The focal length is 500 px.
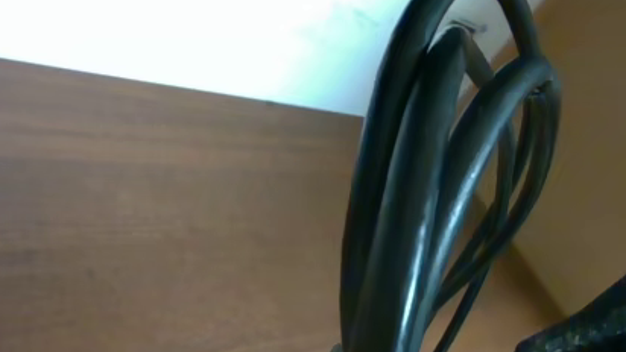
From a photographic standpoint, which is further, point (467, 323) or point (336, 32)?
point (336, 32)

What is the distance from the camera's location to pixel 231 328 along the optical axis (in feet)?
1.622

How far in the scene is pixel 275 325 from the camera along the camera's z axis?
52.2 centimetres

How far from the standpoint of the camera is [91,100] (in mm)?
619

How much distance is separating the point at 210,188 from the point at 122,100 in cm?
15.7

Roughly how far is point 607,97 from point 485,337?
0.488 meters

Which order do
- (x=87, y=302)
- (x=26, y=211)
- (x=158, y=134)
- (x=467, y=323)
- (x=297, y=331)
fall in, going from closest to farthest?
(x=87, y=302) < (x=26, y=211) < (x=297, y=331) < (x=158, y=134) < (x=467, y=323)

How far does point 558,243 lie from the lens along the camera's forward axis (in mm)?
879

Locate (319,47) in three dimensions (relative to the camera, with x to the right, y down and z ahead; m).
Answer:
(0.013, -0.199, 0.779)

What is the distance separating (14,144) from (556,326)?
1.703 ft

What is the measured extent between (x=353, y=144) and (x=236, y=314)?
0.439m

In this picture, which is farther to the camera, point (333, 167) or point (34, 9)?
point (333, 167)

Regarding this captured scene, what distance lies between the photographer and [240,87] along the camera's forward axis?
2.542 ft

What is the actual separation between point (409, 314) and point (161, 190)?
21.52 inches

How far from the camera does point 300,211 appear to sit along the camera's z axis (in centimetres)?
67.2

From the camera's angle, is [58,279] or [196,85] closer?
[58,279]

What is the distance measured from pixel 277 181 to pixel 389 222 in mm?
631

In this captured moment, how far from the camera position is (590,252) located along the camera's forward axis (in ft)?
2.731

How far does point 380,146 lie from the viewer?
0.074m

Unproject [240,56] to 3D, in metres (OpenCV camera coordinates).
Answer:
(-0.100, -0.170, 0.731)

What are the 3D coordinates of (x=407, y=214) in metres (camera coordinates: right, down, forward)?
(0.012, 0.005, 0.062)

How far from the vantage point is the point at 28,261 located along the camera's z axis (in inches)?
17.56

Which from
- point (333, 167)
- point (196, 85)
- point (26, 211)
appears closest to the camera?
point (26, 211)
